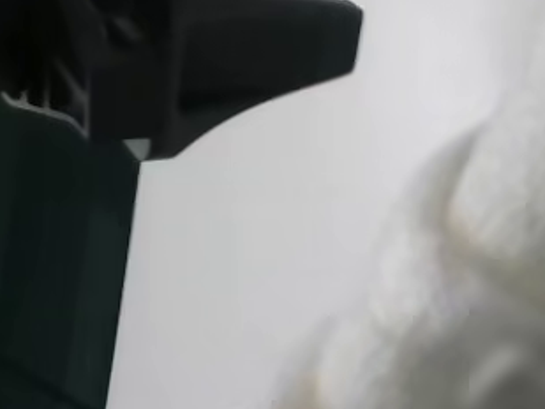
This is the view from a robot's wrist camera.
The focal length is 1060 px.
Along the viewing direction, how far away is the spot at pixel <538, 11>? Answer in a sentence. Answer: In camera coordinates, the spot at pixel <538, 11> has a depth of 349mm.
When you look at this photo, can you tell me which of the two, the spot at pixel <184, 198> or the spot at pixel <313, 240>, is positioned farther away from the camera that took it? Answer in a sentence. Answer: As for the spot at pixel <184, 198> and the spot at pixel <313, 240>, the farther away is the spot at pixel <184, 198>.
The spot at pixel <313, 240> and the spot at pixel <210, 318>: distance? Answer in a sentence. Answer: The distance of the spot at pixel <313, 240> from the spot at pixel <210, 318> is about 113mm.
